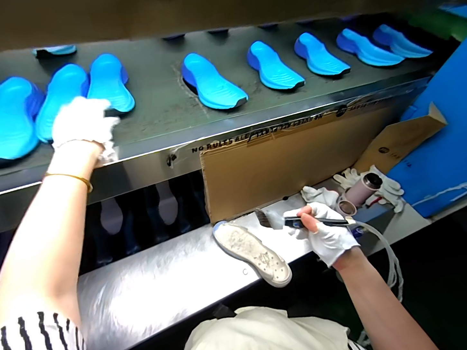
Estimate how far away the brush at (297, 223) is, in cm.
35.8
